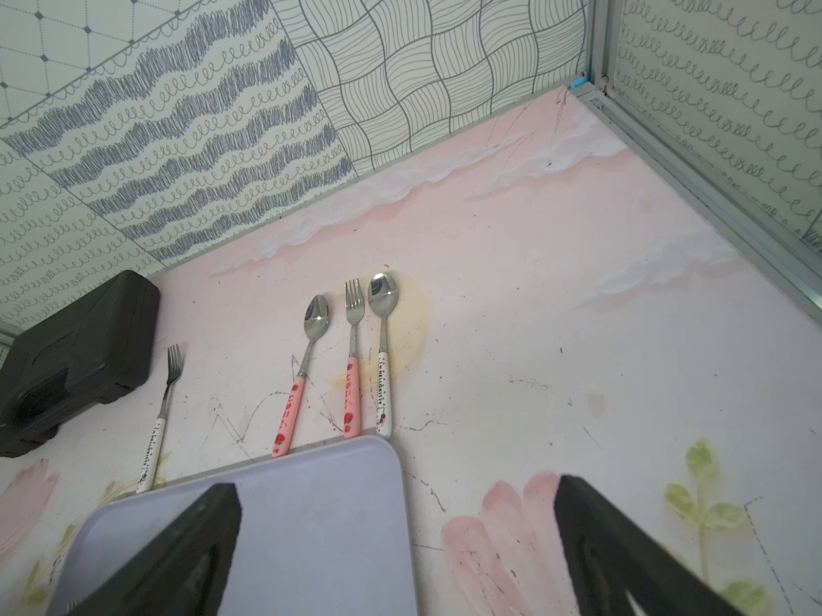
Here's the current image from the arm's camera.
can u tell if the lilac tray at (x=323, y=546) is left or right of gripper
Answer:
Easy: left.
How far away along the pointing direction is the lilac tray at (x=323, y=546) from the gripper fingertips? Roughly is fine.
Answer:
That'd be 0.11 m.
